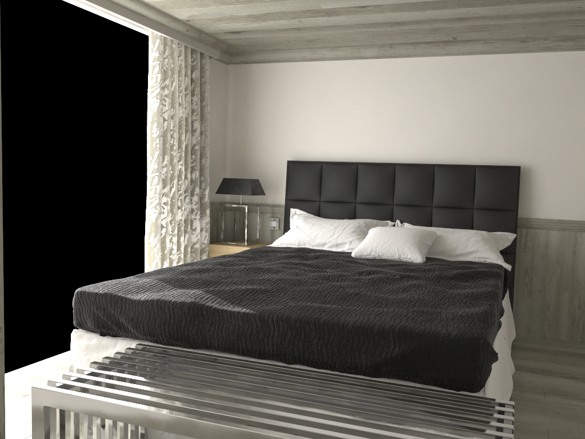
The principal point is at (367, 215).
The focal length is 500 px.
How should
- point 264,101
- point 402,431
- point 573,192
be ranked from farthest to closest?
point 264,101 → point 573,192 → point 402,431

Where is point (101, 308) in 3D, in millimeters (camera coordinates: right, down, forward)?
(-1419, 497, 2662)

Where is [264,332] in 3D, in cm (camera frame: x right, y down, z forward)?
(-49, 56, 238)

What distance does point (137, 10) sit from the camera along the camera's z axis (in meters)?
4.00

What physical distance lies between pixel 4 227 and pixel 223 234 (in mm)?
2493

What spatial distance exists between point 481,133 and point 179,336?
11.2ft

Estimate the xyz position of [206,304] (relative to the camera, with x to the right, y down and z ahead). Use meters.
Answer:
(-0.81, 0.44, 2.50)

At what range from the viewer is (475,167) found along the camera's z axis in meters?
4.80

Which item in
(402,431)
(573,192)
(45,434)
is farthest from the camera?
(573,192)

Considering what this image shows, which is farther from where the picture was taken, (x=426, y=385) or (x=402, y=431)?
(x=426, y=385)

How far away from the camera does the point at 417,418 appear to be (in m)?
1.83

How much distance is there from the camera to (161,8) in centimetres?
413

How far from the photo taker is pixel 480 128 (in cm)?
486

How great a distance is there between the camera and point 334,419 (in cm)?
183

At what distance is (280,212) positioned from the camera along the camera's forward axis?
18.2 ft

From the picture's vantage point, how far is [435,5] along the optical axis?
3.82m

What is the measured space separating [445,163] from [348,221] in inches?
44.8

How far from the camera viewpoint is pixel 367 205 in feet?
16.7

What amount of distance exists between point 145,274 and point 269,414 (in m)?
1.73

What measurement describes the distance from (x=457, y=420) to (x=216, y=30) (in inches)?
164

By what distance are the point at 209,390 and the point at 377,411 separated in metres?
0.69

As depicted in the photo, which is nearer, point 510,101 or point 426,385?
point 426,385

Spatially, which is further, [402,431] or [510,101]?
[510,101]
